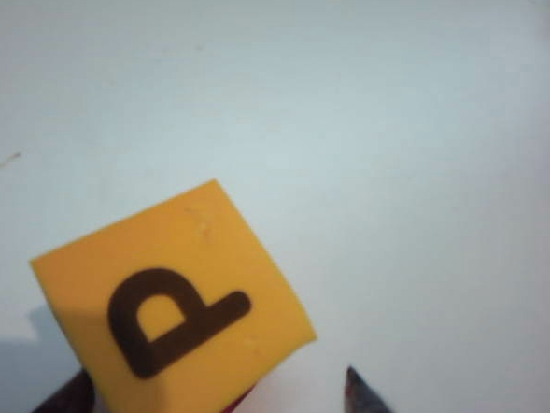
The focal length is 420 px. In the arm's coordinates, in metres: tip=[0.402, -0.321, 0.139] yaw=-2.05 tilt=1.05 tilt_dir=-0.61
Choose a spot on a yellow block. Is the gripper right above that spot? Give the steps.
Yellow block: pixel (173, 305)
Spot straight below the gripper: (217, 385)
Error right in the image ≈ -0.011 m
Error up in the image ≈ 0.017 m
Image right, in the arm's axes = (cos(yaw), sin(yaw)) = (cos(-2.05), sin(-2.05)) = (-0.461, -0.887)
Image up, in the arm's axes = (-sin(yaw), cos(yaw)) = (0.887, -0.461)
Move = error right × image right + error up × image up = -0.011 × (-0.461, -0.887) + 0.017 × (0.887, -0.461) = (0.020, 0.002) m
Target = tip + move = (0.402, -0.321) + (0.020, 0.002) = (0.422, -0.319) m
Length of the move = √(0.020² + 0.002²) = 0.02010 m
Lined up (within 0.02 m)? 0.02010 ≥ 0.02, so no
